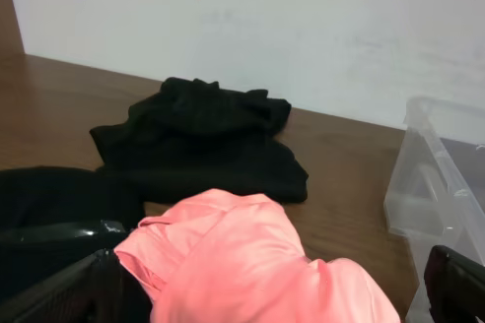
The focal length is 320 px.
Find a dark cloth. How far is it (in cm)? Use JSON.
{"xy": [192, 145], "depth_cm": 36.6}
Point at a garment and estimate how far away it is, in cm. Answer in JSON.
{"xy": [212, 255], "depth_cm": 24.2}
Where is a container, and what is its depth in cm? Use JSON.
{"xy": [484, 171], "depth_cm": 39.0}
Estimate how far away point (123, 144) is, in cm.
34.9
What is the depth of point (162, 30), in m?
0.578
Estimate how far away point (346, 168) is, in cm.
46.4
